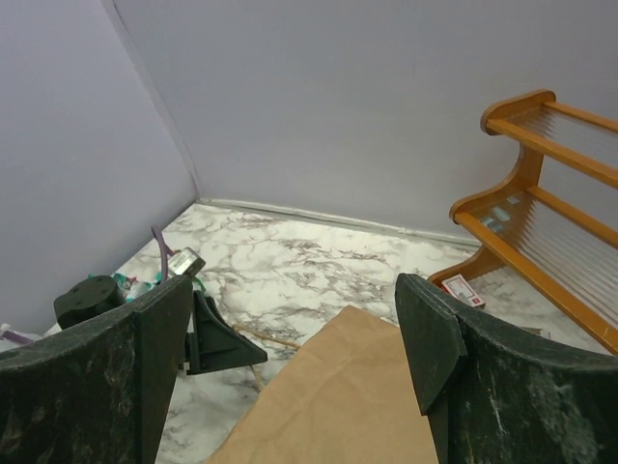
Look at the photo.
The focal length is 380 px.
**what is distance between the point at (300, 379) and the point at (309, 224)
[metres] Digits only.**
0.484

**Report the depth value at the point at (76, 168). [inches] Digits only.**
31.1

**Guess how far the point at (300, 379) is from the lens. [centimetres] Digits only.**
43.1

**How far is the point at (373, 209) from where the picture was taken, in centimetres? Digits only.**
82.4

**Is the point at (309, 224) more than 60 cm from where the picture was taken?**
Yep

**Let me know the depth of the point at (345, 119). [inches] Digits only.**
28.3

